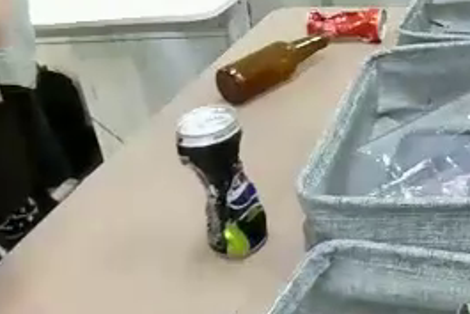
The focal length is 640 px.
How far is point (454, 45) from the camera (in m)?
0.648
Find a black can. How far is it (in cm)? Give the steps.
Position in the image: (222, 180)
Edges: (199, 107), (241, 255)
Size in the image = sqrt((241 - 199)**2 + (255 - 107)**2) = 154 px
Real size ~ 13.6 cm
Distance from the camera = focal length * real size / size in the image = 640 * 13.6 / 154 = 56.5 cm
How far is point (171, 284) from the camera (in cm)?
55.5
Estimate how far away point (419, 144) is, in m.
0.671
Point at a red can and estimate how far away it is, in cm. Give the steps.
Position in the image: (344, 22)
Edges: (307, 25), (382, 25)
Size in the image = 382 - 307 = 75 px
Real size ~ 11.7 cm
Distance from the camera = focal length * real size / size in the image = 640 * 11.7 / 75 = 99.8 cm
